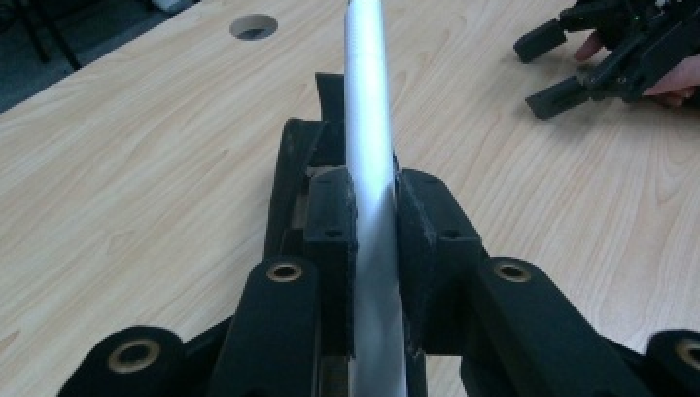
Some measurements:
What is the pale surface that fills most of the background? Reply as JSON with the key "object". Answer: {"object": "wood-grain tabletop"}
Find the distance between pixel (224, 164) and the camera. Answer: 320 mm
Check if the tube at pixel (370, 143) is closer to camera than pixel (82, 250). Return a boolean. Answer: true
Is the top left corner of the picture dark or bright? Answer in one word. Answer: Dark
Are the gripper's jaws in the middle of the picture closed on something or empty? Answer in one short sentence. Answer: The jaws are closed on a long white rod.
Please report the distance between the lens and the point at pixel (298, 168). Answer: 222 mm
